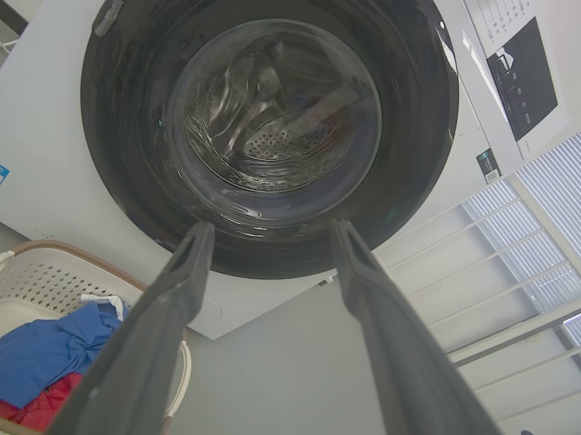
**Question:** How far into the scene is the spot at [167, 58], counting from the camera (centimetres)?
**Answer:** 35.1

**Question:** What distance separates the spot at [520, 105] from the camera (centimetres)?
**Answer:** 43.6

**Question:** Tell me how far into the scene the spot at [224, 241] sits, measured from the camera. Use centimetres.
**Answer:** 49.7

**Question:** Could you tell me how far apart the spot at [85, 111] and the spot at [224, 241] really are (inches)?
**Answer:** 10.5

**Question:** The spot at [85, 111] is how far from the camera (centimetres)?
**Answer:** 35.8

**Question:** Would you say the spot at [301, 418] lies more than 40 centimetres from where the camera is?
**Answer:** yes

